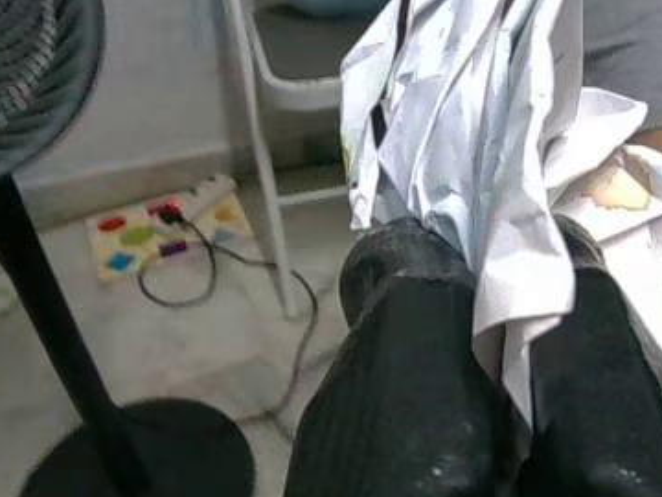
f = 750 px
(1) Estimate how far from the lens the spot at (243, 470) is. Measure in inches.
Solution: It's roughly 38.0 in from the lens.
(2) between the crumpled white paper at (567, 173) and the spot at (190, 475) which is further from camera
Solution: I think the spot at (190, 475).
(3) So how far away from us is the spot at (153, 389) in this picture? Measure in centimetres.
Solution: The spot at (153, 389) sits about 110.8 cm away.
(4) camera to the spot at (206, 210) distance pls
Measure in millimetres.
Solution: 1415 mm, roughly.
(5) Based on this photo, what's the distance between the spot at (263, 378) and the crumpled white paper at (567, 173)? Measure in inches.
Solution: Approximately 40.4 in.
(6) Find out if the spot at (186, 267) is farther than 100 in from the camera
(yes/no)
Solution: No.
